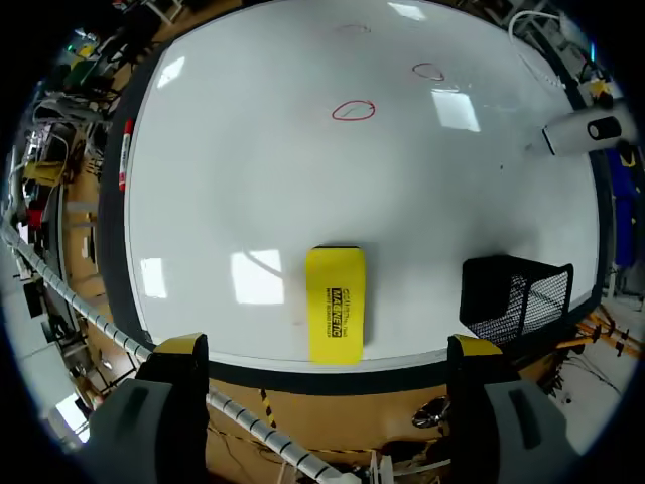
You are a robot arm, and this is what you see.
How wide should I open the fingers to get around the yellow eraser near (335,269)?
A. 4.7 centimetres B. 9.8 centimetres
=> A.
